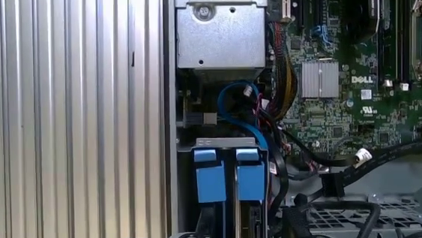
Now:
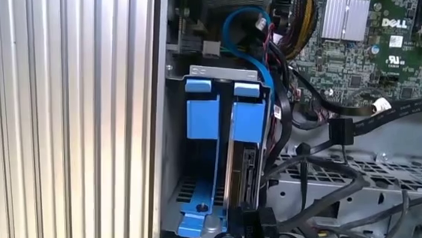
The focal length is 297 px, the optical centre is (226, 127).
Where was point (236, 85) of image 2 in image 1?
[237, 151]
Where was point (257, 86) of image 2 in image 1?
[256, 150]
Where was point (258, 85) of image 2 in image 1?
[256, 149]
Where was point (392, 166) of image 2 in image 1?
[384, 205]
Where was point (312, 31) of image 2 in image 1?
[294, 94]
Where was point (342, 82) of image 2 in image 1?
[325, 133]
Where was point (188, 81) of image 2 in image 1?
[195, 152]
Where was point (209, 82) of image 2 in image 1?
[214, 151]
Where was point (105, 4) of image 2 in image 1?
[106, 85]
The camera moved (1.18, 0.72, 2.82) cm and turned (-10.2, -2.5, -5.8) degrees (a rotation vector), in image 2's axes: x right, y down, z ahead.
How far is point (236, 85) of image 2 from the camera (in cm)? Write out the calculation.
Same point in image 1: (237, 151)
Lens distortion: small
Corrected for the turn = (237, 151) rotated by (10.2, 2.5, 5.8) degrees = (250, 100)
Parallax in y = 100 − 85 = 15 px
Pixels from centre = 100 − 127 = -27 px
Depth = (focal length × move down − pixels from centre × move ahead) ÷ parallax = (297 × 0.72 − (-27) × 2.82) ÷ 15 = (213.84 − (-76.14)) ÷ 15 = 289.98 ÷ 15 = 19.3 cm
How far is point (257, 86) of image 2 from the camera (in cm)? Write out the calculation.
Same point in image 1: (256, 150)
Lens distortion: small
Corrected for the turn = (256, 150) rotated by (10.2, 2.5, 5.8) degrees = (269, 101)
Parallax in y = 101 − 86 = 15 px
Pixels from centre = 101 − 127 = -26 px
Depth = (focal length × move down − pixels from centre × move ahead) ÷ parallax = (297 × 0.72 − (-26) × 2.82) ÷ 15 = (213.84 − (-73.32)) ÷ 15 = 287.16 ÷ 15 = 19.1 cm
